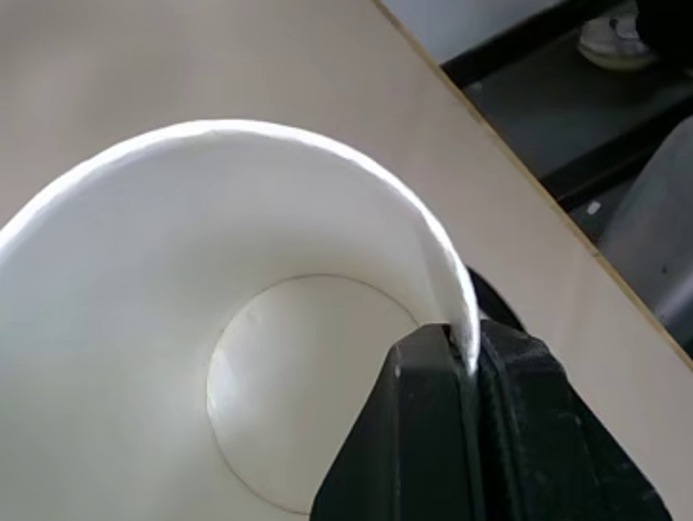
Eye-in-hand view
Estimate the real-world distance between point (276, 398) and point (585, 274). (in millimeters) 188
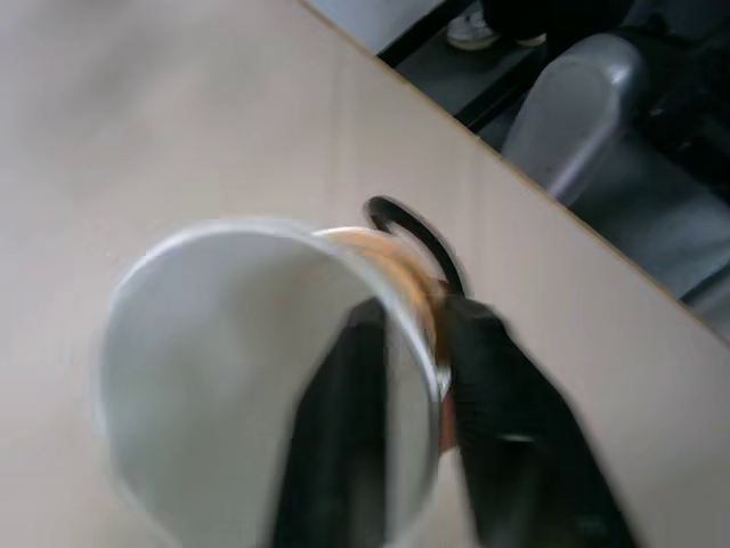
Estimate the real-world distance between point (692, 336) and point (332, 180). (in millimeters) 217
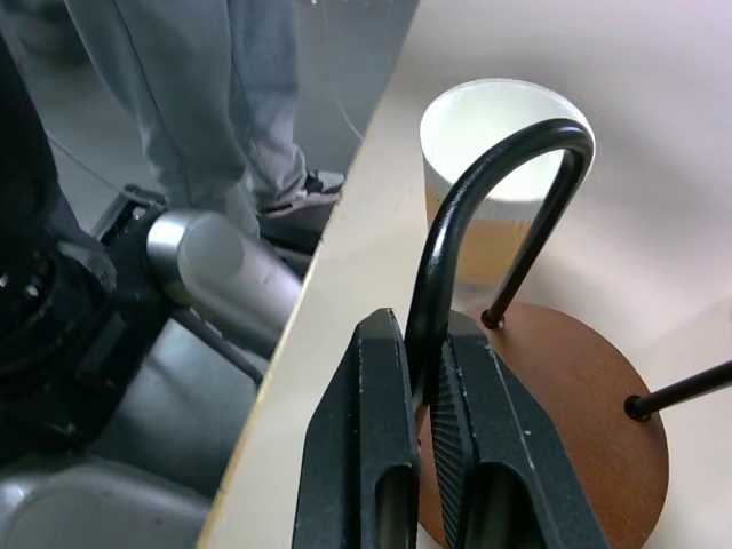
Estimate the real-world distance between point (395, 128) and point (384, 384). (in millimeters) 285
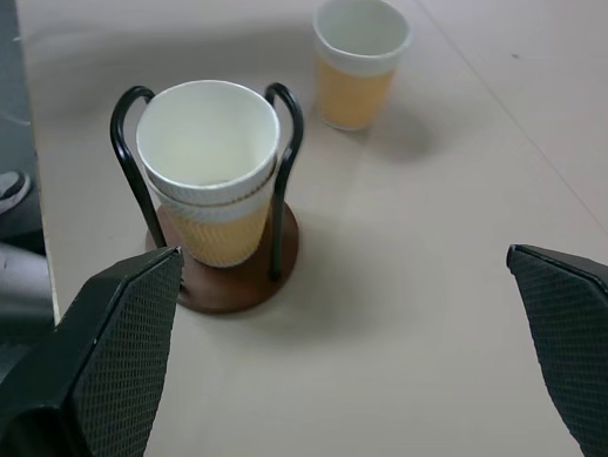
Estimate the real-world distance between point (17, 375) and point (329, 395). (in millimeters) 242
